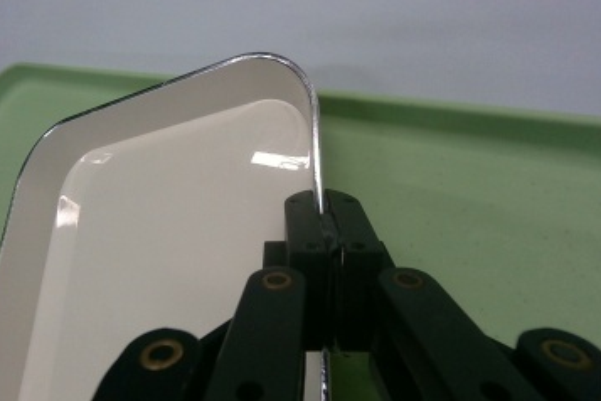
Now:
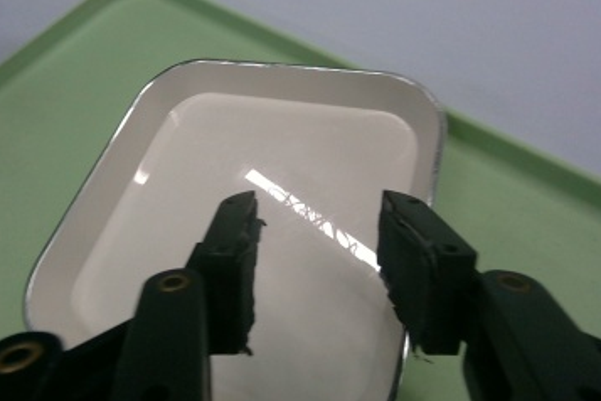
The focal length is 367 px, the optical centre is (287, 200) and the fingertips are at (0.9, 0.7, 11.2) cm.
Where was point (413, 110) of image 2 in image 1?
[282, 85]
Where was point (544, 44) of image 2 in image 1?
out of view
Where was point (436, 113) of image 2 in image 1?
[300, 78]
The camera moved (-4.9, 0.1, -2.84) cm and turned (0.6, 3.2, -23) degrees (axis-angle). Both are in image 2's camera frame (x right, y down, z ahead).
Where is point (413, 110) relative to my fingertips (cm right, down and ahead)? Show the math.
Same point in image 1: (282, 85)
Lens distortion: small
Corrected for the turn = (282, 85) rotated by (-0.6, -3.2, 23) degrees = (306, 92)
Parallax in x = 306 - 413 = -107 px
Pixels from centre = 306 - 287 = 19 px
Depth = (focal length * move right - pixels from centre * move ahead) / parallax = (367 * (-4.9) - 19 * (-2.84)) / (-107) = (-1798.3 - (-53.96)) / (-107) = -1744.34 / (-107) = 16.3 cm
Right of the camera = (x - centre x) * depth / focal length = (413 - 287) * 16.3 / 367 = 5.6 cm
Down from the camera = (y - centre y) * depth / focal length = (110 - 200) * 16.3 / 367 = -4.0 cm
From the fingertips = (right, down, depth) - fingertips = (5.6, -4.0, 16.3) - (0.9, 0.7, 11.2) = (4.7, -4.7, 5.1) cm
If I closed now, would that point be between the fingertips? no
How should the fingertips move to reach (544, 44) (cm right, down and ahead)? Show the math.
Same point in image 1: out of view, so can't triangulate
Estimated depth ≈ 17.5 cm
Right of the camera ≈ 12.4 cm
Down from the camera ≈ -7.5 cm
From the fingertips = (right, down, depth) - fingertips = (12.4, -7.5, 17.5) - (0.9, 0.7, 11.2) = (11.5, -8.2, 6.3) cm
If I closed now, would that point be between the fingertips? no
